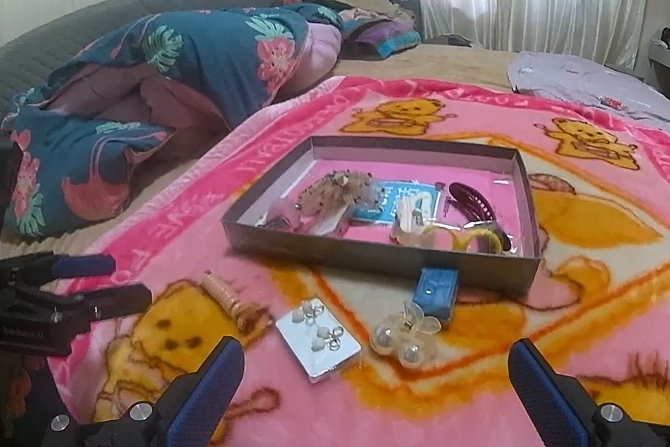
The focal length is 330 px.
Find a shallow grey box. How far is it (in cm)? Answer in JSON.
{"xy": [379, 261], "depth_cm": 28.2}
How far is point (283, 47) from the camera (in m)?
0.622
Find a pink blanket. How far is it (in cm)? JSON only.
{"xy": [650, 328], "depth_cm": 21.2}
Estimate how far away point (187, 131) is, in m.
0.605
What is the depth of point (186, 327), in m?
0.254
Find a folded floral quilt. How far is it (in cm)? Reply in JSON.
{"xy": [162, 73], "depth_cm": 46.2}
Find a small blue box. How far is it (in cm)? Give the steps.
Pixel: (436, 291)
Edge pixels: (415, 287), (456, 298)
Size in pixels = √((456 − 415)² + (298 − 287)²) = 42 px
Real size ≈ 3.2 cm
Depth = focal length × real size ÷ size in pixels = 330 × 3.2 ÷ 42 = 25.1 cm
